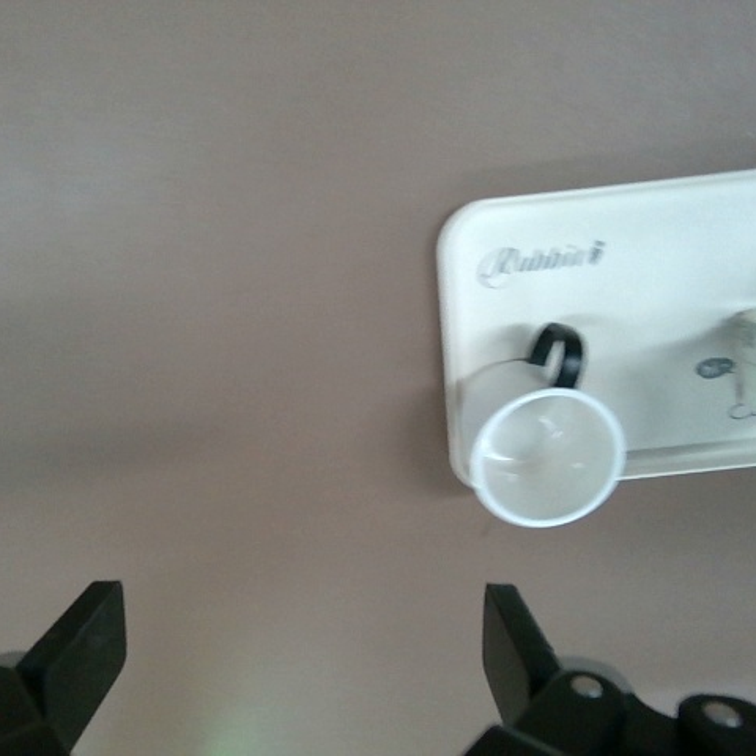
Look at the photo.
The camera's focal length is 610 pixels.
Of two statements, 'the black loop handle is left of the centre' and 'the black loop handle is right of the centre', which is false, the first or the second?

the first

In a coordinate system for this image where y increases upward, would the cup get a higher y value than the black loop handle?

no

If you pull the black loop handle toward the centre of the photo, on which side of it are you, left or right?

left

